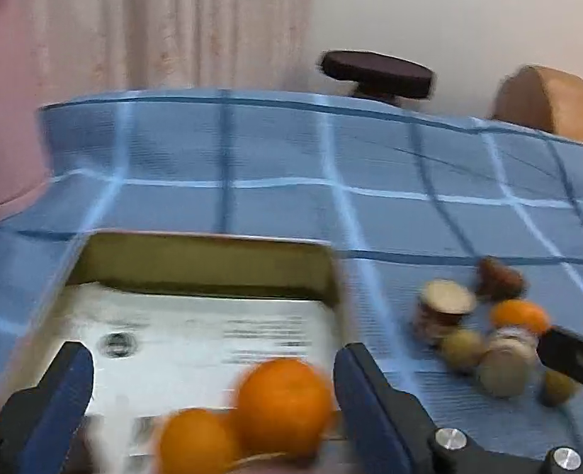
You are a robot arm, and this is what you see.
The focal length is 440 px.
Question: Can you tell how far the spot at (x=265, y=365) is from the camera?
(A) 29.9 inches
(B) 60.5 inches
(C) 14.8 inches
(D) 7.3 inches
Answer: (D)

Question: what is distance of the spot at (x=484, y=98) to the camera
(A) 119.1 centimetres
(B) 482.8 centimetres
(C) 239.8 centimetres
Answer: (C)

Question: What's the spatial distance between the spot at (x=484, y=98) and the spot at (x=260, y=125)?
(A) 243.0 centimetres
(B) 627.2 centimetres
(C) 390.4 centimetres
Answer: (A)

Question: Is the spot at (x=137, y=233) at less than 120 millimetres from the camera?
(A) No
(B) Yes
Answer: (A)

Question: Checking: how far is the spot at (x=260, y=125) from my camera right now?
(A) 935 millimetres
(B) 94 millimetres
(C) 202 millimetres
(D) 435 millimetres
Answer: (D)

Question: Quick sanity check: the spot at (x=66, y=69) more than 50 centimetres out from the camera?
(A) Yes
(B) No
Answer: (A)

